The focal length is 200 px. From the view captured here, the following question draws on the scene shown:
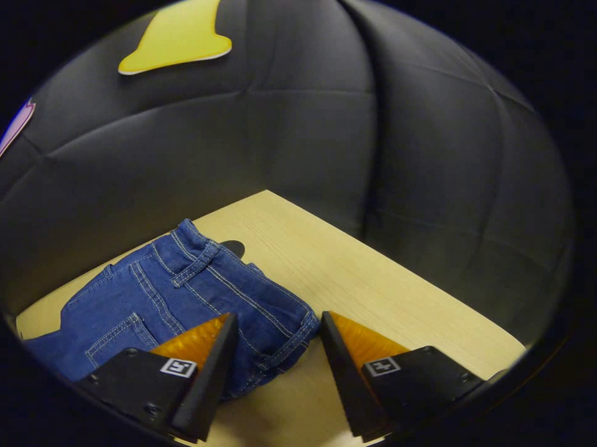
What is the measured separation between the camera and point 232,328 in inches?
4.15

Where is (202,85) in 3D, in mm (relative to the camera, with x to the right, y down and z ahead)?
(-121, -215, 182)

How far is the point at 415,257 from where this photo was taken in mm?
396

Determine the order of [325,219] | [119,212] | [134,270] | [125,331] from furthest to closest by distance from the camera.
[325,219] > [119,212] > [134,270] > [125,331]

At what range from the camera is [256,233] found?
27.3 centimetres

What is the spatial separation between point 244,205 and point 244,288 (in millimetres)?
234

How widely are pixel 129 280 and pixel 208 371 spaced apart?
133 mm

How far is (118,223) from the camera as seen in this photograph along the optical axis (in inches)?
8.56

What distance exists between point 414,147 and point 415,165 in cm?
4.1

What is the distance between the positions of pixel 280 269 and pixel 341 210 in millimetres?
277

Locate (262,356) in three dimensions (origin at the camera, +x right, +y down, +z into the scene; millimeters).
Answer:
(-21, 99, 102)

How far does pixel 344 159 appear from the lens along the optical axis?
38.1 cm

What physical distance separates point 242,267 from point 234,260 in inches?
0.40

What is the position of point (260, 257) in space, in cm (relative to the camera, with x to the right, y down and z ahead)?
(-4.4, 4.6, 22.9)

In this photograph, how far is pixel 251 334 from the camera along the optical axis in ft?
0.371

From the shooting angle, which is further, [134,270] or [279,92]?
[279,92]

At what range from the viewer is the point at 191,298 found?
5.08 inches

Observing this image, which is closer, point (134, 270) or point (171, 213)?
point (134, 270)

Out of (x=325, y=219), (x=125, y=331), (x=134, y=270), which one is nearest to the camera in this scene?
(x=125, y=331)

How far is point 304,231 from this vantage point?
0.872 ft

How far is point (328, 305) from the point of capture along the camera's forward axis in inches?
6.45

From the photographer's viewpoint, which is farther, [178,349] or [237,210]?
[237,210]

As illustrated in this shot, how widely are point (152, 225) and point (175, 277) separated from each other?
0.660 ft
